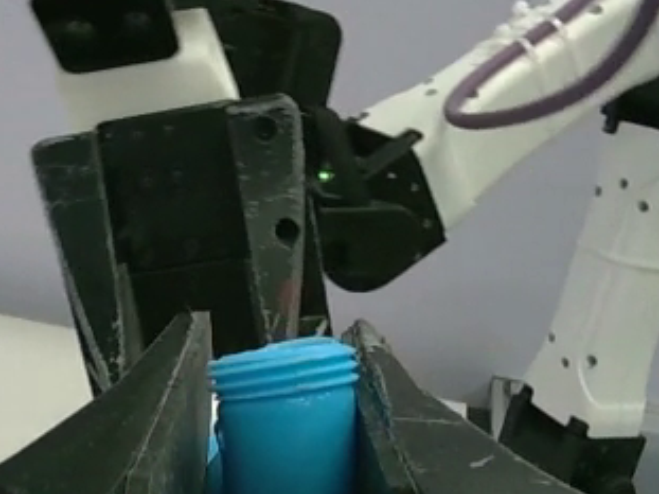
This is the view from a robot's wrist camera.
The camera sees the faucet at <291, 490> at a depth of 106 millimeters.
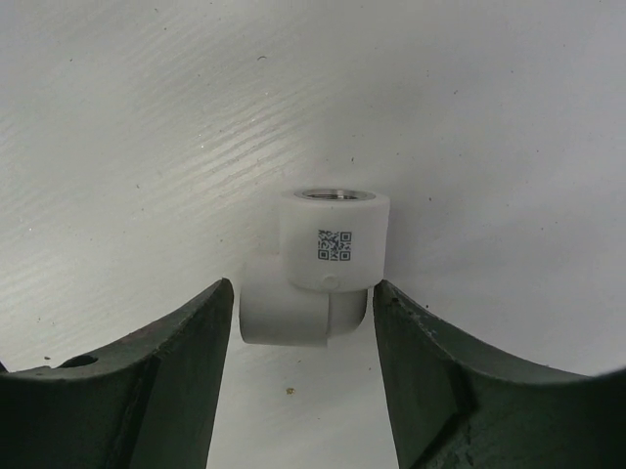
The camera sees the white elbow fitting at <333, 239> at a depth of 121 millimeters.
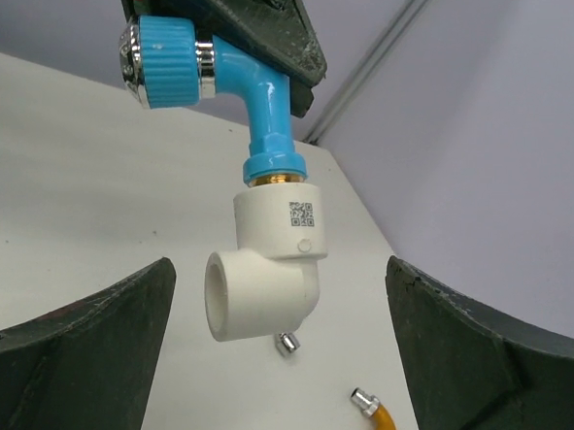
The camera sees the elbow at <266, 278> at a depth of 143 millimeters.
